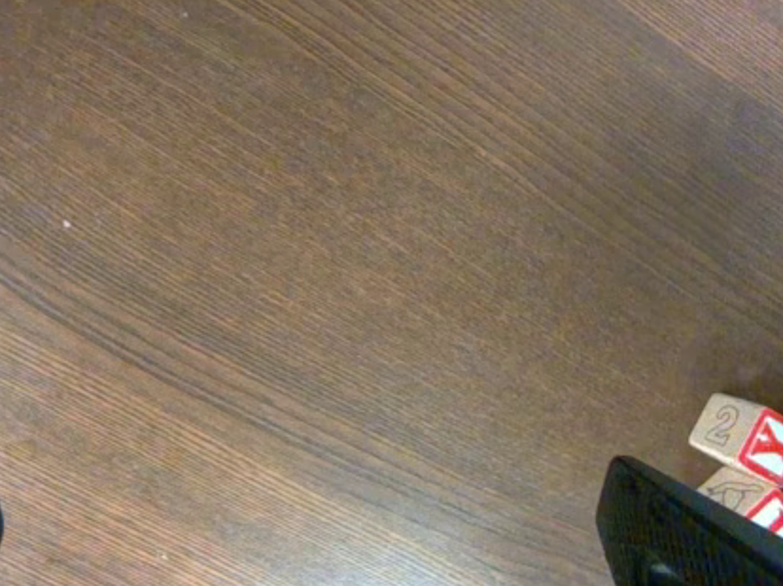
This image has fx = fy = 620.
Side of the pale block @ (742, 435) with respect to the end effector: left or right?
right

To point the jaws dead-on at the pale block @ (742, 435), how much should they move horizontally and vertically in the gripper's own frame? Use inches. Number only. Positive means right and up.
[8, -5]

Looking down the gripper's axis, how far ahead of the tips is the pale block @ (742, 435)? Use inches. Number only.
6

